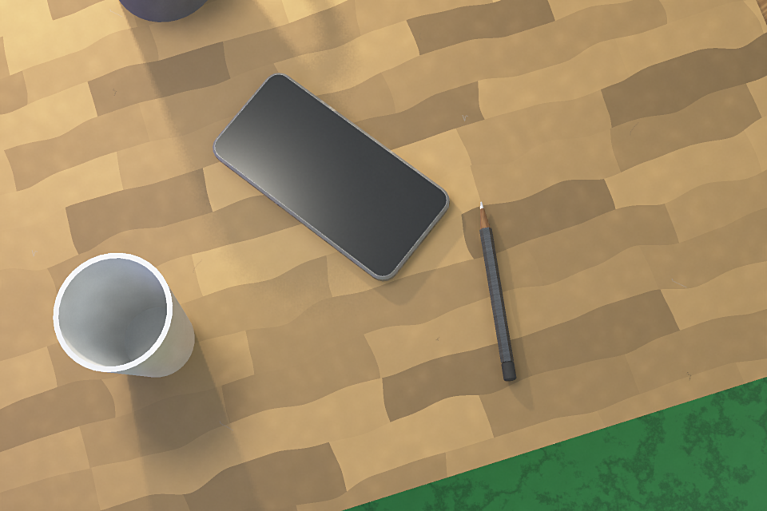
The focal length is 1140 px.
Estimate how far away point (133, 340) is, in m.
0.73
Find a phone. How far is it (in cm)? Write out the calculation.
Position in the image: (331, 176)
Edges: (242, 107), (421, 243)
Apparent size = √((421 - 242)² + (243 - 107)²) = 225 px
Physical size ≈ 15.3 cm
Depth = focal length · physical size / apparent size = 1140 · 15.3 / 225 = 77.5 cm
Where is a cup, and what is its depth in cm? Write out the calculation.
Position in the image: (122, 318)
Edges: (54, 306), (189, 320)
Apparent size = √((189 - 54)² + (320 - 306)²) = 136 px
Physical size ≈ 8.2 cm
Depth = focal length · physical size / apparent size = 1140 · 8.2 / 136 = 68.7 cm
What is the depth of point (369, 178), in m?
0.74
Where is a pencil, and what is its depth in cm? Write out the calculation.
Position in the image: (496, 298)
Edges: (481, 202), (510, 380)
Apparent size = √((510 - 481)² + (380 - 202)²) = 180 px
Physical size ≈ 11.7 cm
Depth = focal length · physical size / apparent size = 1140 · 11.7 / 180 = 74.1 cm
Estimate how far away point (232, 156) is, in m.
0.76
